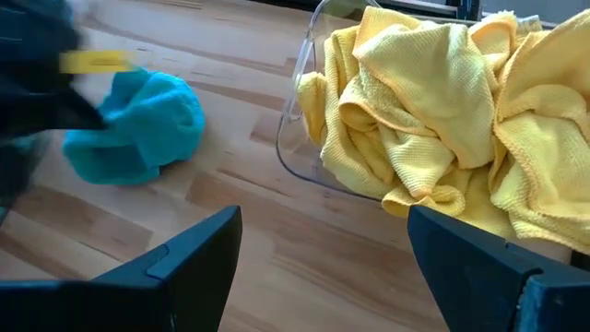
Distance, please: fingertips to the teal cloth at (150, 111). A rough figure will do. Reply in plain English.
Estimated at 25 cm.
